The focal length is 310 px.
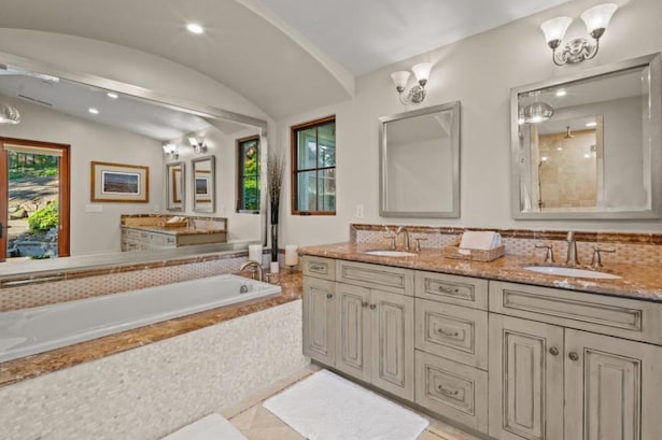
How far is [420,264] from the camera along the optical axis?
1.72 m

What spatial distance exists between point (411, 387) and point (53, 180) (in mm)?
2802

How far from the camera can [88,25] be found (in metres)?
2.17

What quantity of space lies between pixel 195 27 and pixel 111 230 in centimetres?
169

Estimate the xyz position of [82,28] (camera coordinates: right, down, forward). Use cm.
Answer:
(-171, -132, 219)

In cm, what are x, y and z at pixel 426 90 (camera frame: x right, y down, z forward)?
(72, -96, 233)

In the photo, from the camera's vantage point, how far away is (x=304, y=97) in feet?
9.68

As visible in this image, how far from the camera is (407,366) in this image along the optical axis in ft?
5.84

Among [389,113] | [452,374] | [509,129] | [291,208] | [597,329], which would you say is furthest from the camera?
[291,208]

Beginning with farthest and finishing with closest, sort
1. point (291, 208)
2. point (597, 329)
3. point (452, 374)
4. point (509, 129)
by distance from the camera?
point (291, 208) > point (509, 129) > point (452, 374) > point (597, 329)

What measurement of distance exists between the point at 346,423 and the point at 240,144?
272cm

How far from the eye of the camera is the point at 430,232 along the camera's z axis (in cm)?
232

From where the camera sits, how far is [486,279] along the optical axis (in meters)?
1.50

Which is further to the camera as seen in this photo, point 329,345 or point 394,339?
point 329,345

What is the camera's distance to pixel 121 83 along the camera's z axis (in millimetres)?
2419

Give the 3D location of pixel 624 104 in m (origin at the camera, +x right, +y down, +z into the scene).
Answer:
(1.54, -0.60, 1.62)

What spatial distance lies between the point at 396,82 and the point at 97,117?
231 centimetres

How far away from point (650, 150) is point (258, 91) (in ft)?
9.55

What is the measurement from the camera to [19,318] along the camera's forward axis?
6.03 feet

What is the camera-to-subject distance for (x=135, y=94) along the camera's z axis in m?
2.49

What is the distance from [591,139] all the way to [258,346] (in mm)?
2305

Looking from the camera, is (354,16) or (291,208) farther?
(291,208)

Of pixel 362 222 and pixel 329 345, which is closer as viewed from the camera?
pixel 329 345
